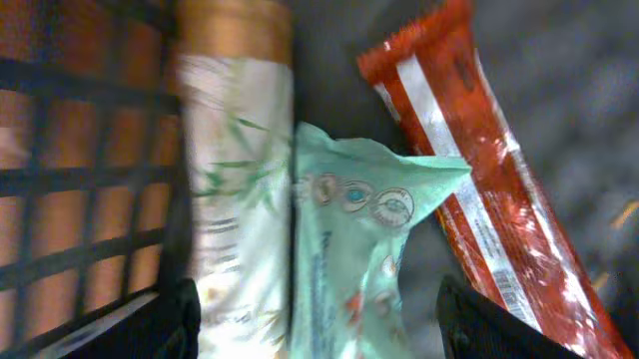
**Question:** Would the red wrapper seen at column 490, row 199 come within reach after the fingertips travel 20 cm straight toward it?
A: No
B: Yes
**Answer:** B

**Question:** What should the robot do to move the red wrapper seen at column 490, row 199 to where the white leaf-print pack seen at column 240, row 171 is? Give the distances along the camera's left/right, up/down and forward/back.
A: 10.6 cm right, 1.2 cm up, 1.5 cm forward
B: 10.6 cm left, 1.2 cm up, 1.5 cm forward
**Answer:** B

